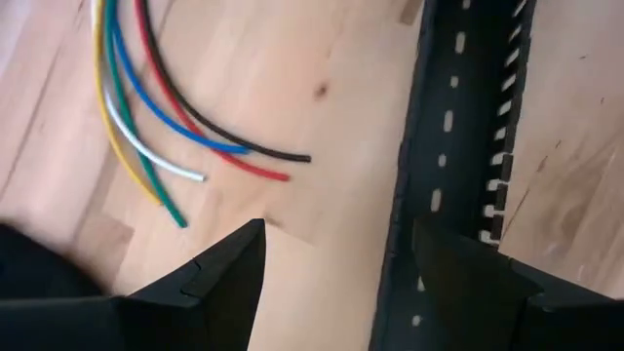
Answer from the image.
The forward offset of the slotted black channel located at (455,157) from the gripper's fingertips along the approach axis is 9.0 cm.
